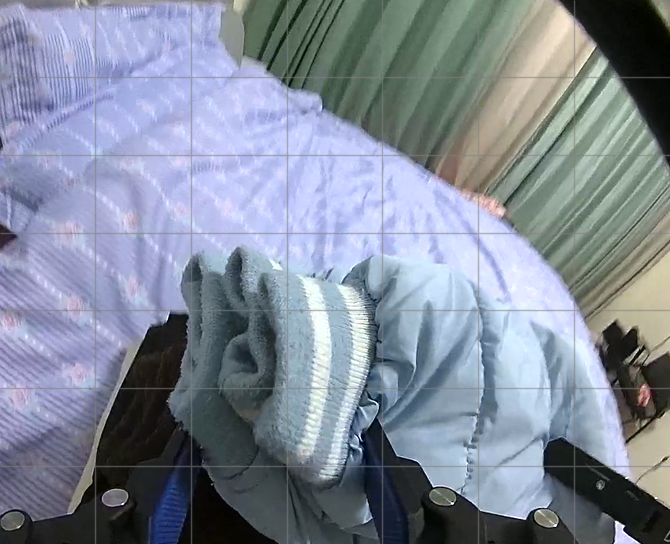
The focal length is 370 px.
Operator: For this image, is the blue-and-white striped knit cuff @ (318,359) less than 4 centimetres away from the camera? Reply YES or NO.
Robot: NO
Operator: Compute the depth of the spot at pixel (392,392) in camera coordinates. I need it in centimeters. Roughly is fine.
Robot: roughly 10 centimetres
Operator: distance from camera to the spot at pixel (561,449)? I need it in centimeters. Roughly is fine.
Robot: roughly 14 centimetres
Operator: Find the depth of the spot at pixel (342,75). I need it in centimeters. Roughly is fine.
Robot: roughly 185 centimetres
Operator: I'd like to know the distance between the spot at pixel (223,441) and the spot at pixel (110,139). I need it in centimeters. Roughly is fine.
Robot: roughly 42 centimetres
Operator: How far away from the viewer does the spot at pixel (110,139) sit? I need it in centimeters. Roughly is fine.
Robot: roughly 37 centimetres
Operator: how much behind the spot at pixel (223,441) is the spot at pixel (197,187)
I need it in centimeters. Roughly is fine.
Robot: roughly 30 centimetres
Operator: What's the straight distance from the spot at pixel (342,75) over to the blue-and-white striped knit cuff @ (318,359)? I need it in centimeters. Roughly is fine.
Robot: roughly 209 centimetres
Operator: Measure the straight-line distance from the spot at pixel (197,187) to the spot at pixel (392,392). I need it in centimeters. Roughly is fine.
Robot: roughly 37 centimetres
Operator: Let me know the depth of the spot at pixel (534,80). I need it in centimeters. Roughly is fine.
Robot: roughly 166 centimetres
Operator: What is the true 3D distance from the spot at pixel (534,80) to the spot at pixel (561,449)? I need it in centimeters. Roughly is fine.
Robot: roughly 220 centimetres
